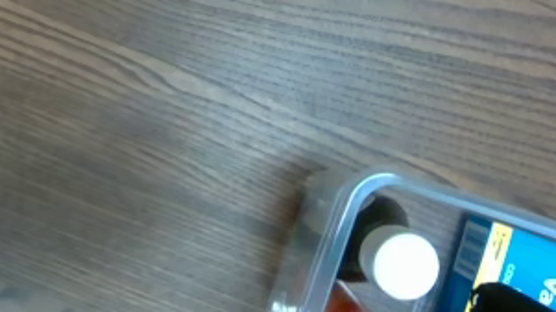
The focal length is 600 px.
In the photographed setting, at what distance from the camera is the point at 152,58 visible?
357 millimetres

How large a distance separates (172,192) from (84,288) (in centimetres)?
8.0

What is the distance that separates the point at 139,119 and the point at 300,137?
10.1 cm

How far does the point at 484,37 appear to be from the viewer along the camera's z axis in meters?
0.404

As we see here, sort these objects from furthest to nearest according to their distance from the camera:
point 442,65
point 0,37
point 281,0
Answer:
point 442,65
point 281,0
point 0,37

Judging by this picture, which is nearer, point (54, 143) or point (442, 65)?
point (54, 143)

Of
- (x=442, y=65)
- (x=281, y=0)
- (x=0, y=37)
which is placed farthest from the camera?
(x=442, y=65)

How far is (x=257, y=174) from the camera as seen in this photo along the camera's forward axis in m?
0.380

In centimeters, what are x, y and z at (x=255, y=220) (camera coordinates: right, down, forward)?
(-1.5, 4.0, 38.3)

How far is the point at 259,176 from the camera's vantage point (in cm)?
38.0

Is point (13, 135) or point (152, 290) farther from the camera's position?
point (152, 290)

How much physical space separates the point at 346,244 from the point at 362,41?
0.447ft

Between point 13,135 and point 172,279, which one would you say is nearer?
point 13,135

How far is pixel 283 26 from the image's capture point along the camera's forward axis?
37.4 centimetres

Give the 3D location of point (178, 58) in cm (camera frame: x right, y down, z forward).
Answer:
(-6.1, -6.0, 36.1)

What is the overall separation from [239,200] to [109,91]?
4.11 inches

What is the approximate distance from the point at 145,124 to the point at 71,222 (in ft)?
0.245

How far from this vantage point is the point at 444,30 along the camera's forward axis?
397 millimetres

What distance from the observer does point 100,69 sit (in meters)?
0.351

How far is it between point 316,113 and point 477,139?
106 millimetres

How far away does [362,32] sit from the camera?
0.386 metres

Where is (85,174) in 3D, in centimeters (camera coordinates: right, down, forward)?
(-11.7, 1.2, 35.6)

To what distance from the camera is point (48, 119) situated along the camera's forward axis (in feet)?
1.138
